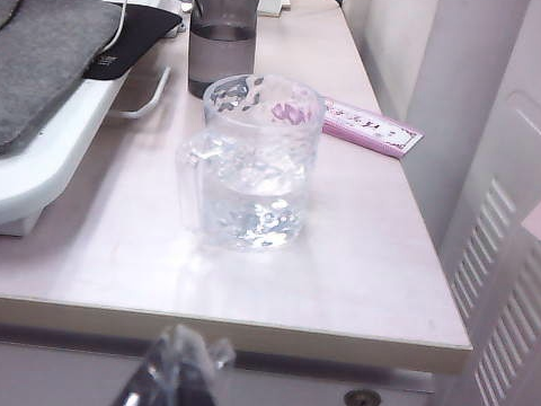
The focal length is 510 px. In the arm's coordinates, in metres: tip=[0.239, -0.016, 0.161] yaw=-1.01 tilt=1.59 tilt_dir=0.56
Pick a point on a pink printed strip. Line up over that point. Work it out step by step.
Pink printed strip: pixel (370, 125)
Going straight down, the gripper lands: below the picture
Error right in the picture ≈ 0.147 m
Error up in the picture ≈ 0.379 m
Picture right, in the arm's axes = (cos(yaw), sin(yaw)) = (cos(-1.01), sin(-1.01)) = (0.532, -0.847)
Picture up, in the arm's axes = (-sin(yaw), cos(yaw)) = (0.847, 0.532)
Move = error right × picture right + error up × picture up = 0.147 × (0.532, -0.847) + 0.379 × (0.847, 0.532) = (0.399, 0.077) m
Target = tip + move = (0.239, -0.016) + (0.399, 0.077) = (0.638, 0.061) m
Distance to move = √(0.399² + 0.077²) = 0.406 m
Lined up to begin with (within 0.02 m)? 0.406 ≥ 0.02, so no
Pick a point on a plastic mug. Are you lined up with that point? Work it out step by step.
Plastic mug: pixel (251, 162)
Going straight down, the gripper lands: below the picture
Error right in the picture ≈ 0.026 m
Error up in the picture ≈ 0.215 m
Picture right, in the arm's axes = (cos(yaw), sin(yaw)) = (cos(-1.01), sin(-1.01)) = (0.532, -0.847)
Picture up, in the arm's axes = (-sin(yaw), cos(yaw)) = (0.847, 0.532)
Move = error right × picture right + error up × picture up = 0.026 × (0.532, -0.847) + 0.215 × (0.847, 0.532) = (0.196, 0.092) m
Target = tip + move = (0.239, -0.016) + (0.196, 0.092) = (0.435, 0.076) m
Distance to move = √(0.196² + 0.092²) = 0.217 m
Lined up (within 0.02 m)? 0.217 ≥ 0.02, so no
